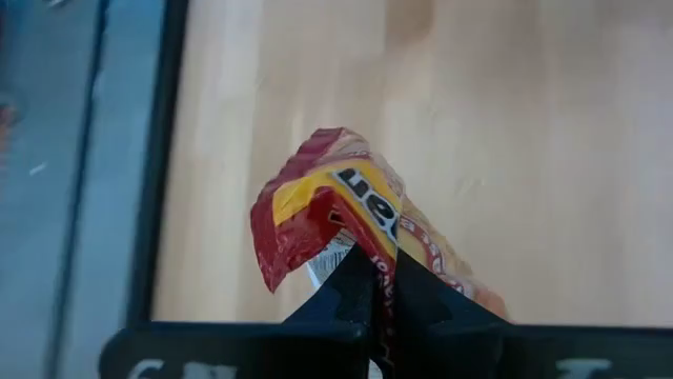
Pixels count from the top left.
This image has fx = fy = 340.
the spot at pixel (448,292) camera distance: 7 cm.
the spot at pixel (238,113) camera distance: 37 cm.
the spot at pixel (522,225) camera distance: 28 cm.
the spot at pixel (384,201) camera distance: 10 cm.
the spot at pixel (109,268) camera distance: 37 cm.
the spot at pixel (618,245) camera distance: 26 cm.
